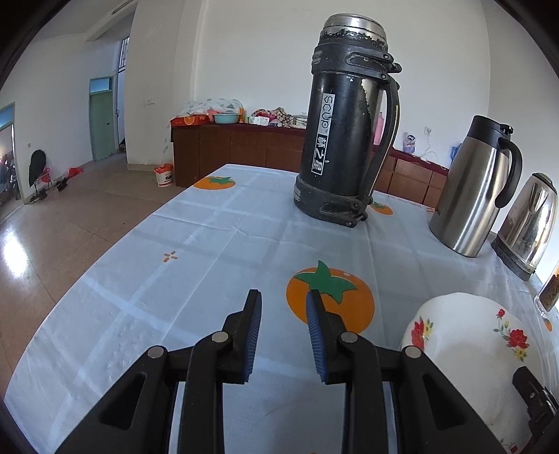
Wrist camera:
Question: what's the gap in depth from point column 397, row 334 to point column 244, row 83
Answer: Something like 69.9 in.

Question: Which is farther from the spot the photo was taken from, point column 431, row 186 or point column 282, row 235?
Answer: Point column 431, row 186 is further.

Question: depth from camera for point column 412, row 188
Answer: Somewhere near 69.1 in.

Question: What is the depth value of point column 190, row 220?
Answer: Roughly 11.4 in.

Question: In the actual world, point column 431, row 186 is how far from point column 397, row 334?
Answer: They're about 83.5 in apart.

Question: how far away is point column 282, row 235 from point column 412, row 188
Answer: Roughly 78.9 in.

Question: Depth to point column 238, row 225, please.
Answer: The depth is 11.5 in.

